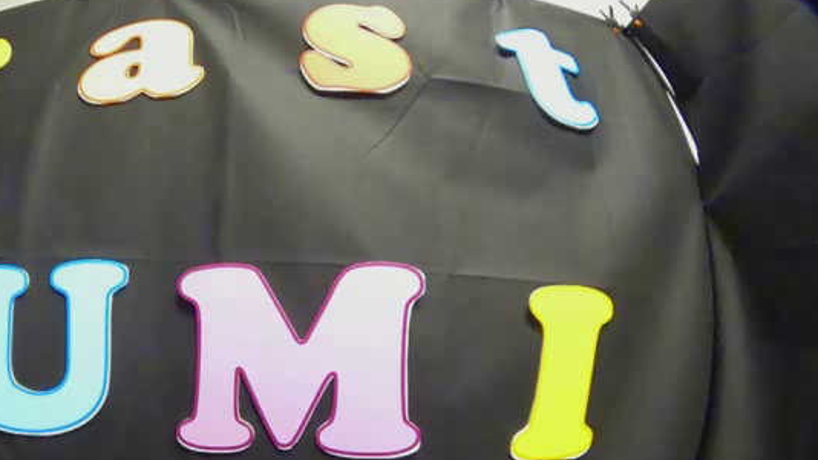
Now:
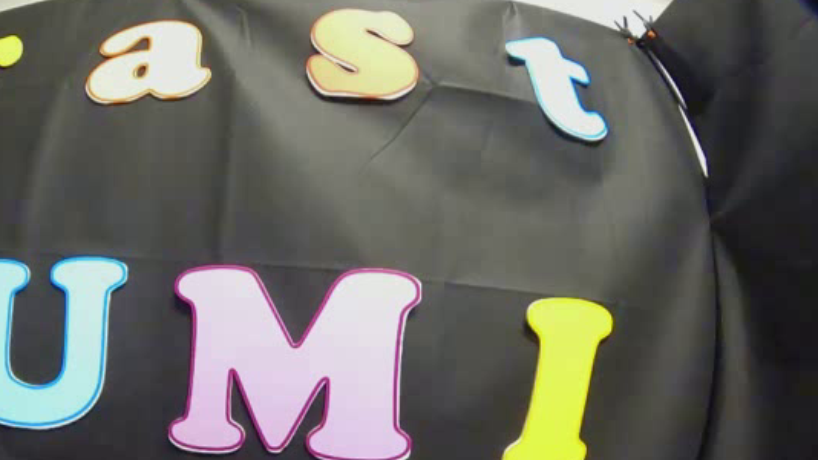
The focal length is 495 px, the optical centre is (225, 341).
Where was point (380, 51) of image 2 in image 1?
[373, 45]
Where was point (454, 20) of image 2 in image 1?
[444, 13]
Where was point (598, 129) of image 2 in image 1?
[590, 118]
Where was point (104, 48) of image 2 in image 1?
[95, 49]
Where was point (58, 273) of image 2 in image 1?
[58, 277]
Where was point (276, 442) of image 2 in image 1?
[286, 439]
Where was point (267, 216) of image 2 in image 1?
[267, 213]
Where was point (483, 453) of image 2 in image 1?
[492, 441]
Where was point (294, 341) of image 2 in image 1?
[300, 337]
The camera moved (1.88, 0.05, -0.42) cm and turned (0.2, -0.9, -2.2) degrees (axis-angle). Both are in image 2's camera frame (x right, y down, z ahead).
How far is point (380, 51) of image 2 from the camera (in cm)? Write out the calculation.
Match in image 1: (373, 45)
Lens distortion: too large to triangulate
Depth ≈ 71.0 cm
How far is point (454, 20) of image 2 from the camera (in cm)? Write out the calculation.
Match in image 1: (444, 13)
Lens distortion: too large to triangulate
Depth ≈ 69.2 cm
